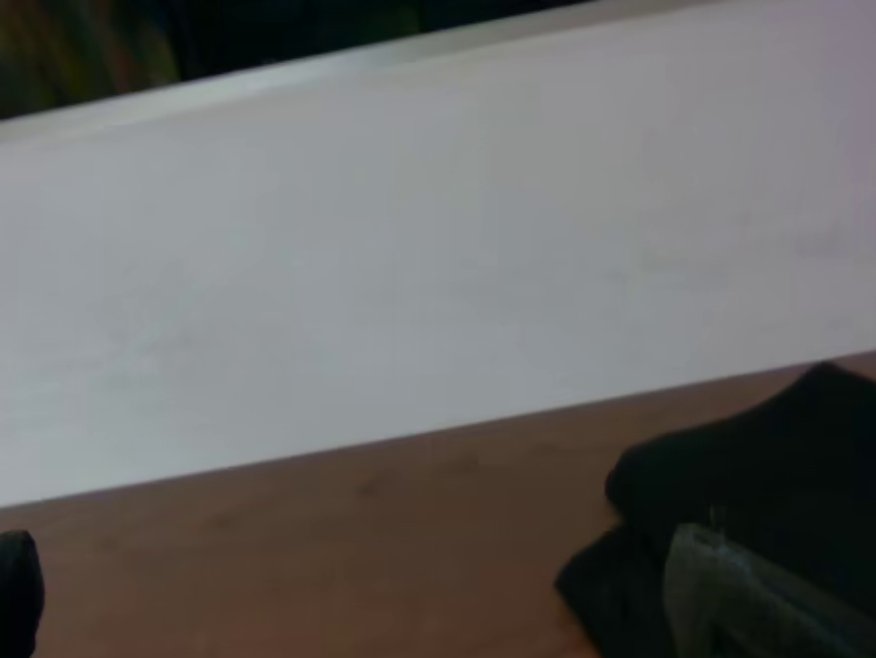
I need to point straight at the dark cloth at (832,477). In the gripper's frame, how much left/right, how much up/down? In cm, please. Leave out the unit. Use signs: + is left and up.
(-28.0, -14.8)

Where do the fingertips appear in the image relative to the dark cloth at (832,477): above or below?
below

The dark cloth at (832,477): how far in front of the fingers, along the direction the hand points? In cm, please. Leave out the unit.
23.1

